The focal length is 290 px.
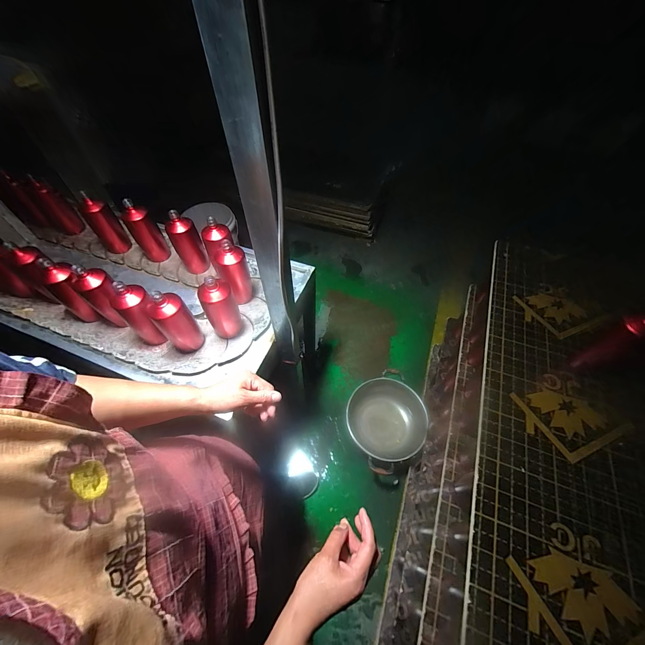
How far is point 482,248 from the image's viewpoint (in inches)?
74.25

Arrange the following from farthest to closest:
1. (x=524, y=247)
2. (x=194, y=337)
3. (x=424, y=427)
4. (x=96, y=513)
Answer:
(x=424, y=427) > (x=524, y=247) > (x=194, y=337) > (x=96, y=513)

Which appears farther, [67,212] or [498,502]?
[67,212]

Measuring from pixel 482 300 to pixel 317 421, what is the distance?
880mm

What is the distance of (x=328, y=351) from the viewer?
1.588 m

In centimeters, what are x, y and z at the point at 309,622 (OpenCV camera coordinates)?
(-1.4, 33.7, 32.1)

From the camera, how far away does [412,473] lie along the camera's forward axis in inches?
45.43

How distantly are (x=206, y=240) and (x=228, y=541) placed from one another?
69.2cm

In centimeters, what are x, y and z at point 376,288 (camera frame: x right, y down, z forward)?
(34.4, -21.7, 182.5)

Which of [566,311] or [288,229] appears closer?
[566,311]

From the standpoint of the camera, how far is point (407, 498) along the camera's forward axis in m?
1.100

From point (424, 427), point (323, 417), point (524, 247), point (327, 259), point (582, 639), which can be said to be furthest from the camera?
point (327, 259)

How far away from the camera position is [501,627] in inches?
17.26

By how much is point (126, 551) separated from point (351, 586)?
260 mm

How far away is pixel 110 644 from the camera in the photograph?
15.8cm

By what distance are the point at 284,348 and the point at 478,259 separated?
1.645 meters

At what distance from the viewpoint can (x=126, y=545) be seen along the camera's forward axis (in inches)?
8.65

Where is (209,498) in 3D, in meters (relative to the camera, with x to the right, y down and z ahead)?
(-0.161, 0.249, 0.406)

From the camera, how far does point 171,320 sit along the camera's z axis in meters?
0.674

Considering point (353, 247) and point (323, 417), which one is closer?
point (323, 417)

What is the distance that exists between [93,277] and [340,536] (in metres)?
0.776

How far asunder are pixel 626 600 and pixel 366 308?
141.2 centimetres

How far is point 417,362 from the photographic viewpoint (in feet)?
4.949
